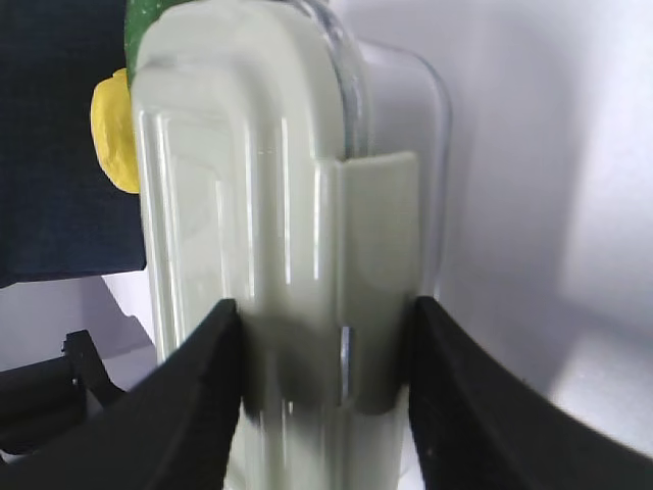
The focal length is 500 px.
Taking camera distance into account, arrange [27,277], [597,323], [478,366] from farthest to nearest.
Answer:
[27,277]
[597,323]
[478,366]

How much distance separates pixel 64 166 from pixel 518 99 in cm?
27.8

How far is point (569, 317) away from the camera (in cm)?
11.4

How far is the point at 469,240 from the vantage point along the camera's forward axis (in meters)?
0.133

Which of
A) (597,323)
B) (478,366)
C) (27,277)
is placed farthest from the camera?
(27,277)

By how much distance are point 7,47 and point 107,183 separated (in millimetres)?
95

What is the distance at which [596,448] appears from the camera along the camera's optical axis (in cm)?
6.3

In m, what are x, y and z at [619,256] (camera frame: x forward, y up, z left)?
(0.102, -0.006, -0.059)

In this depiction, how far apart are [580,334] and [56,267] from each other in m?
0.335

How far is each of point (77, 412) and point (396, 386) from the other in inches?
23.16

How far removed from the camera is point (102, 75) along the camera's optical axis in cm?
29.4

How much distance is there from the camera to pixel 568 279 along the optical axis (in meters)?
0.112

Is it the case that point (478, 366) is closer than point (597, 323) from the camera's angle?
Yes

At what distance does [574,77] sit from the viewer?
0.340 feet

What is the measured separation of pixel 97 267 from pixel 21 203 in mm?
79

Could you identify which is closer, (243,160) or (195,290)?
(243,160)

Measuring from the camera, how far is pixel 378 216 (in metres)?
0.089

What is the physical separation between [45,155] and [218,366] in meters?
0.260

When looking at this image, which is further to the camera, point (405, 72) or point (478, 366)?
point (405, 72)

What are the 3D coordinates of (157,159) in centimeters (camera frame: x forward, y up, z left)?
(13.4, 1.8, 4.5)

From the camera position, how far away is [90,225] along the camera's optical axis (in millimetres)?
338

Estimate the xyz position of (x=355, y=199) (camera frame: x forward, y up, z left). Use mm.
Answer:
(86, 5, -5)

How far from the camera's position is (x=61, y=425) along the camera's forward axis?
1.876 ft
